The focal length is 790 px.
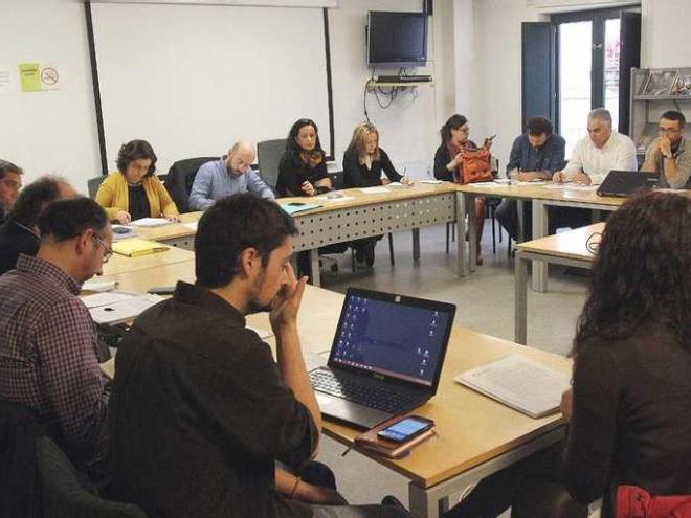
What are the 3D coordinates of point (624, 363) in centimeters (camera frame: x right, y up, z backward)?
(50, -19, -142)

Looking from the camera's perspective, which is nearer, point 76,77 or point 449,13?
point 76,77

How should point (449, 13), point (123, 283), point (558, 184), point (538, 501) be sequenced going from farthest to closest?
point (449, 13), point (558, 184), point (123, 283), point (538, 501)

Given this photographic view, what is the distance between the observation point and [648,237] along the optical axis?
149 cm

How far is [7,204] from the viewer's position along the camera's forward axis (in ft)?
11.9

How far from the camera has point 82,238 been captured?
2099mm

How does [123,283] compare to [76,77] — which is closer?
[123,283]

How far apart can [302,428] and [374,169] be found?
15.4 feet

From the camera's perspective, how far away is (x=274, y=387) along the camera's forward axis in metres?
1.37

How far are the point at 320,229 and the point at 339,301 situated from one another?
87.7 inches

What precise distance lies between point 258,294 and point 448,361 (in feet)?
2.56

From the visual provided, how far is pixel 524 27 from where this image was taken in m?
7.47

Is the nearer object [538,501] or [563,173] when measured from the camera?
[538,501]

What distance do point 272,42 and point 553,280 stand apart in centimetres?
307

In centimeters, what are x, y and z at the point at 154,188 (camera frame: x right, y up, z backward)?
(-115, 42, -474)

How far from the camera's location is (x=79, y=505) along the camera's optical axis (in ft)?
3.89

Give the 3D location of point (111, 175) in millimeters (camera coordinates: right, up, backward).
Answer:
(-1377, 493, -4647)

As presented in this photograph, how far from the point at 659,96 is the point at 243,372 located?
6573 millimetres

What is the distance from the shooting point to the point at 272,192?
18.0ft

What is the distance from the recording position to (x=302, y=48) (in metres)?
6.84

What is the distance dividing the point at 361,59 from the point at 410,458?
6.18m

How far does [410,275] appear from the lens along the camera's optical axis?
5.79m

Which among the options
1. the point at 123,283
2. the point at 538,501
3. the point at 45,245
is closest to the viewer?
the point at 538,501
